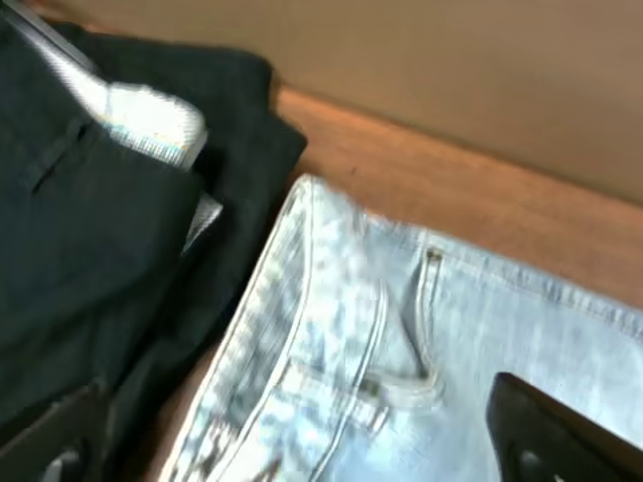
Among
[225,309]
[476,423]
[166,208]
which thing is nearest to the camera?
[166,208]

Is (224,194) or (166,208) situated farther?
(224,194)

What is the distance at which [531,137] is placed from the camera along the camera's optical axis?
0.275m

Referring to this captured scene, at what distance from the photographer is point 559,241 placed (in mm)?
288

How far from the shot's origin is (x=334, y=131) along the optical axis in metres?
0.292

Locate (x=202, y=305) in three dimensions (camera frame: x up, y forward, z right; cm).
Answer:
(-3.3, 21.5, -6.0)

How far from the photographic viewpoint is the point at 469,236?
0.919ft

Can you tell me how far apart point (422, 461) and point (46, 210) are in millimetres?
226

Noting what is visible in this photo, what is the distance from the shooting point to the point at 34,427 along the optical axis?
0.067 metres

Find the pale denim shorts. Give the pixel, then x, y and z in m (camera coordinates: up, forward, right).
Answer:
[411,362], at (-0.068, 0.245, 0.050)

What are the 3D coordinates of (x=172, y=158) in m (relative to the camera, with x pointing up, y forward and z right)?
(0.037, 0.193, -0.067)

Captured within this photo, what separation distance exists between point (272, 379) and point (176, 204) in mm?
96

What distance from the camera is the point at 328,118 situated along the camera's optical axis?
29.5 cm

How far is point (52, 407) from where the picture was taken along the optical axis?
0.240 ft

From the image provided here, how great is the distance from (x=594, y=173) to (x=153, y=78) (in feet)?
0.948

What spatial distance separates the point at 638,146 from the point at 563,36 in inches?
3.74

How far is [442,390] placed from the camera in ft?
0.803

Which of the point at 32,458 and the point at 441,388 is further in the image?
the point at 441,388
